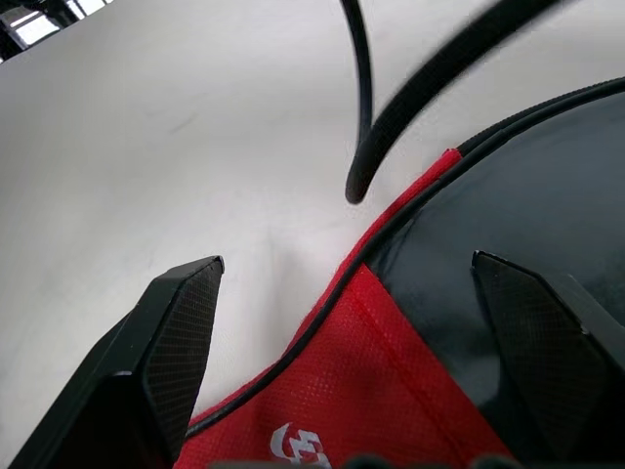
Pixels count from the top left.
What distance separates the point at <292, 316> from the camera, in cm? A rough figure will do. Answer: 12 cm or so.
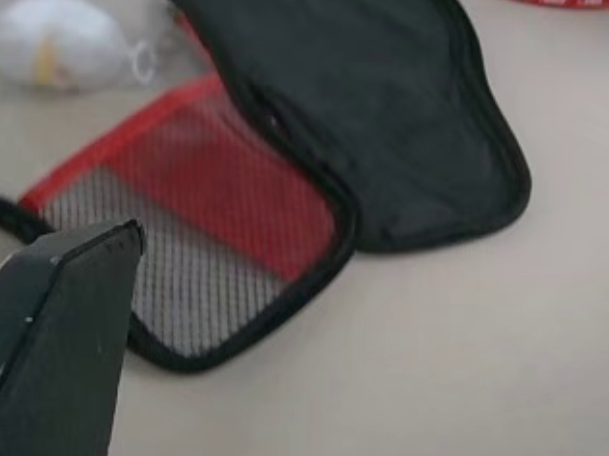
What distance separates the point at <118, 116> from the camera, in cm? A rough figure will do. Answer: 34 cm or so.
